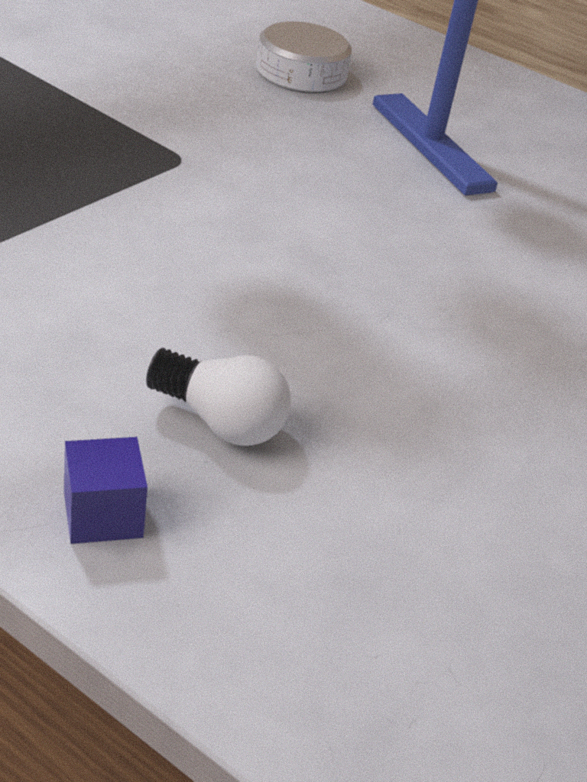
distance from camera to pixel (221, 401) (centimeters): 61.3
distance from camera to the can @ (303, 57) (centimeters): 99.0
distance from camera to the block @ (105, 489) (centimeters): 55.0
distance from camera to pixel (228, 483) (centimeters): 61.8
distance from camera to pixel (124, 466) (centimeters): 56.4
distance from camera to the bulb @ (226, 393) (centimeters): 61.2
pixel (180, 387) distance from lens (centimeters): 63.4
